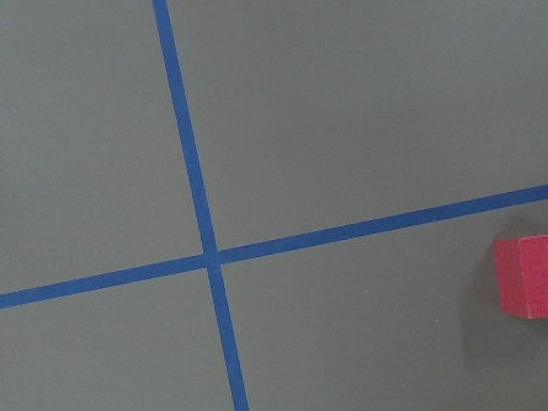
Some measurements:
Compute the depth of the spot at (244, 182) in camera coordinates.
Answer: 15.8 in
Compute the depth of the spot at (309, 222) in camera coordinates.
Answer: 15.6 in
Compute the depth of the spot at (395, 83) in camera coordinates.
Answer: 15.8 in
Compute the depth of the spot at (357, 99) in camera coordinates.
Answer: 15.8 in
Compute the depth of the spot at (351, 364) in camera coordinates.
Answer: 15.4 in
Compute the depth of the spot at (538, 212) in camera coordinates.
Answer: 15.4 in
